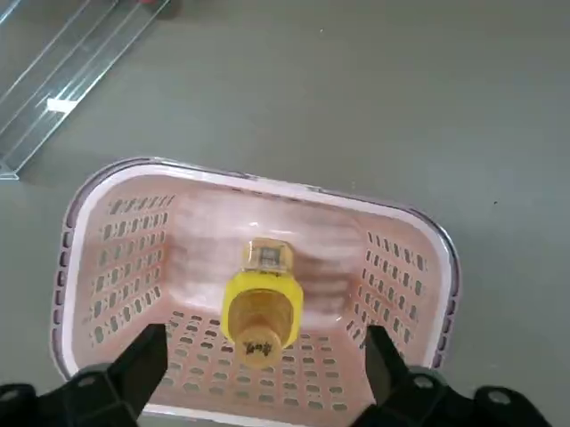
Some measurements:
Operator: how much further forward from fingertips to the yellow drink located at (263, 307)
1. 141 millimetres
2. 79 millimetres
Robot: 2.
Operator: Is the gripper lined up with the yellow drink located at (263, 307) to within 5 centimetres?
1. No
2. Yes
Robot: 2.
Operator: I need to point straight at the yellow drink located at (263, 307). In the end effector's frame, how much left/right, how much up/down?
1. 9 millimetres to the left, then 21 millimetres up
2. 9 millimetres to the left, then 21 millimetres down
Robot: 2.
